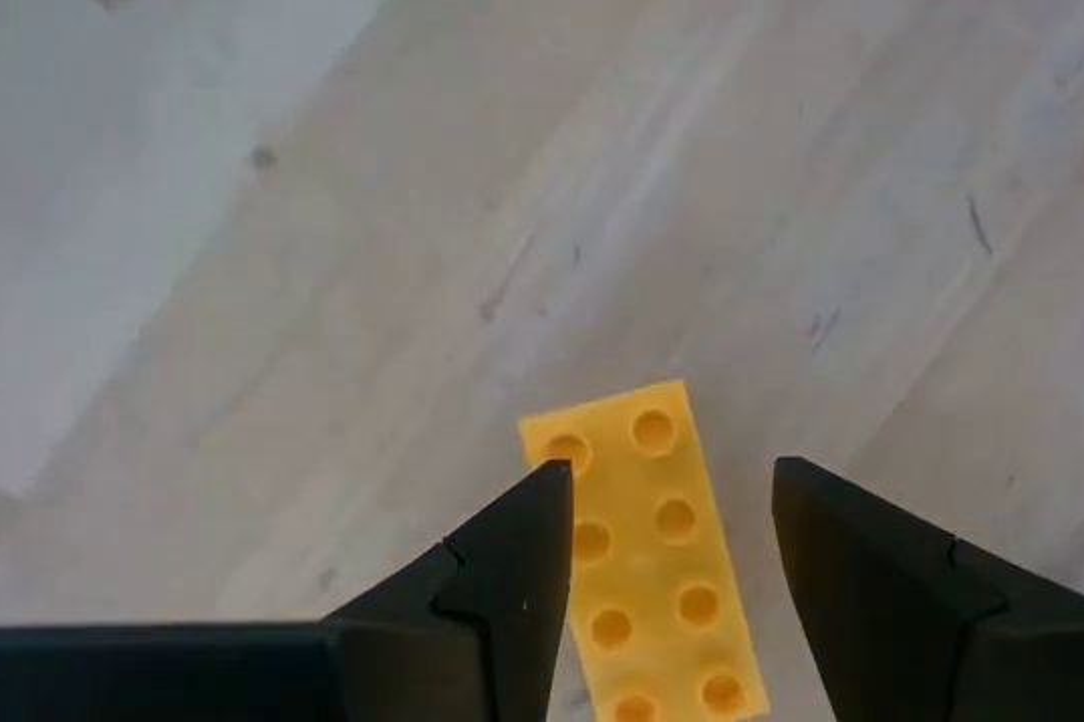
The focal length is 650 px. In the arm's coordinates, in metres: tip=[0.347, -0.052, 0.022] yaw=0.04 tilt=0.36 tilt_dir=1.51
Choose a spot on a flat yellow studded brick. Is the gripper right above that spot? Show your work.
Flat yellow studded brick: pixel (649, 567)
Spot straight below the gripper: (662, 472)
Offset right in the image ≈ -0.003 m
Offset up in the image ≈ -0.017 m
Image right, in the arm's axes = (cos(yaw), sin(yaw)) = (cos(0.04), sin(0.04)) = (0.999, 0.040)
Image up, in the arm's axes = (-sin(yaw), cos(yaw)) = (-0.040, 0.999)
Move = offset right * image right + offset up * image up = -0.003 * (0.999, 0.040) + (-0.017) * (-0.040, 0.999) = (-0.002, -0.017) m
Target = tip + move = (0.347, -0.052) + (-0.002, -0.017) = (0.345, -0.069) m
Length of the move = sqrt((-0.002)^2 + (-0.017)^2) = 0.017 m
Lined up (within 0.02 m)? 0.017 < 0.02, so yes
